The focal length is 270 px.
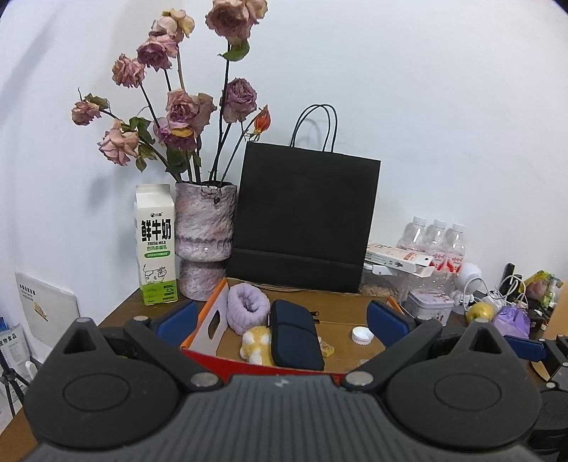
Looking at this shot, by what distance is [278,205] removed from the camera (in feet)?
1.593

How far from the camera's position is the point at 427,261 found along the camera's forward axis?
1.558ft

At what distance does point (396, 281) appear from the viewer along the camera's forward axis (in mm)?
526

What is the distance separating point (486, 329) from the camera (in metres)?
0.072

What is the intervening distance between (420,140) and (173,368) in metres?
0.660

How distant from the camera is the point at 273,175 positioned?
18.71 inches

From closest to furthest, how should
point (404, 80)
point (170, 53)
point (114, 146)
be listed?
point (170, 53) < point (114, 146) < point (404, 80)

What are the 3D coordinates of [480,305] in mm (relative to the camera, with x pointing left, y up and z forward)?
(-466, -160, 484)

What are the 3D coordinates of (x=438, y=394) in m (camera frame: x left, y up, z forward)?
(-0.037, -0.037, 0.047)

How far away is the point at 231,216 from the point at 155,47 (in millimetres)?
346

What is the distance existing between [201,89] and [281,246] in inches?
16.08

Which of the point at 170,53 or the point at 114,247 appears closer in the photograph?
the point at 170,53

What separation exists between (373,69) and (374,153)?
21.1 centimetres

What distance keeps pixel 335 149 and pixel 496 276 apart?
0.642 meters

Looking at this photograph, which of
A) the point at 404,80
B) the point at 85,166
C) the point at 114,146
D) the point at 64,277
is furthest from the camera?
the point at 64,277

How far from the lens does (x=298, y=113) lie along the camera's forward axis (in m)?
0.543

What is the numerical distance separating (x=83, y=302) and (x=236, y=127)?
740 millimetres

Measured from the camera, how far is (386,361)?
0.219 feet

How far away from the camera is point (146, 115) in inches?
21.36

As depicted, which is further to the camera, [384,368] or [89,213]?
[89,213]

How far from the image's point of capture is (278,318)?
0.363 m

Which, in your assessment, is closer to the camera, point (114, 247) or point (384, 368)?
point (384, 368)

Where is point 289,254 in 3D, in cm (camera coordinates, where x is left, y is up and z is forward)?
(-1.3, -3.2, 50.4)
